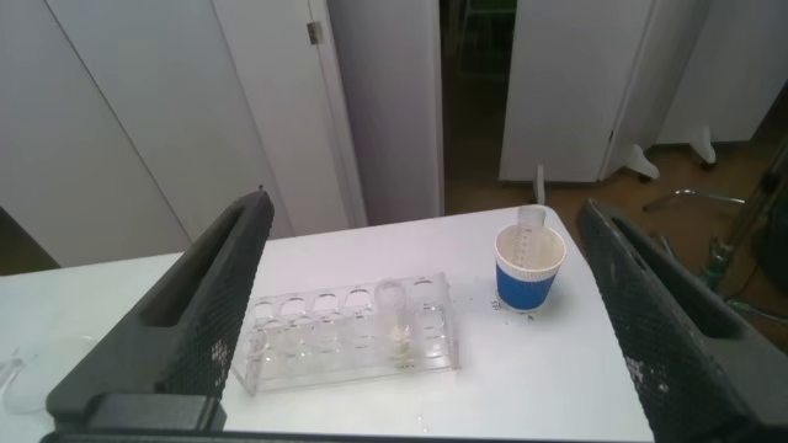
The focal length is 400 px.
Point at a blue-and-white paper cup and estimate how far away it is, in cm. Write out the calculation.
Pixel: (523, 282)
Edges: (496, 268), (558, 268)
Size in pixels = 558 - 496 = 62 px
True size ≈ 6.4 cm
Depth = focal length × true size / size in pixels = 400 × 6.4 / 62 = 41.3 cm
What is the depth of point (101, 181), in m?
1.290
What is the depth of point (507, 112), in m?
1.474
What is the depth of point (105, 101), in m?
1.163
